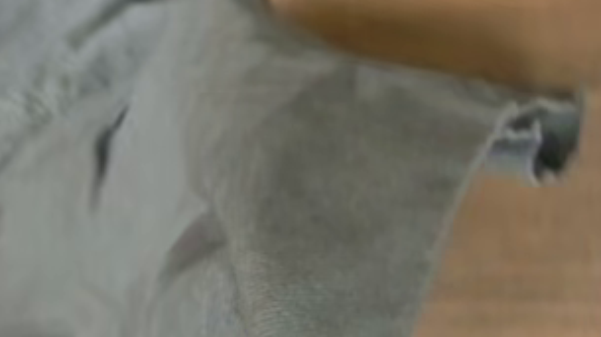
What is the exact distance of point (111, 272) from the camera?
1.165 feet

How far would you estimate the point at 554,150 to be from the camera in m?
0.295

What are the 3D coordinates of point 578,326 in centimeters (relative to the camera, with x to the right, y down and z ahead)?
(13.3, 7.5, 31.0)

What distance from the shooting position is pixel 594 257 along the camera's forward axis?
0.303 metres

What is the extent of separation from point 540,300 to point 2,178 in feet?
0.982

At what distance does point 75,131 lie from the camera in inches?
14.18

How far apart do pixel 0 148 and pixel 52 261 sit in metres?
0.071

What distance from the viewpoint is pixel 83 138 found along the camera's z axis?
35.8 cm

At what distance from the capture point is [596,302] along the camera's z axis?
0.306m

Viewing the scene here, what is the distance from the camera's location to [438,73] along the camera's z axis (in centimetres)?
29.0

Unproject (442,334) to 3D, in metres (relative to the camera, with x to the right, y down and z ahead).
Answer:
(0.071, 0.082, 0.327)

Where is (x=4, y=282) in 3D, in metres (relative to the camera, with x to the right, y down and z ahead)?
(-0.168, 0.064, 0.378)

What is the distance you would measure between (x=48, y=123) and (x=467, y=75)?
0.764 ft

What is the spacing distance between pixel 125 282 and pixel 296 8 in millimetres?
172

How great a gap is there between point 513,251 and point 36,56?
272mm

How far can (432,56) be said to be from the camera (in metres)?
0.308

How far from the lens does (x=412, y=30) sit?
308mm
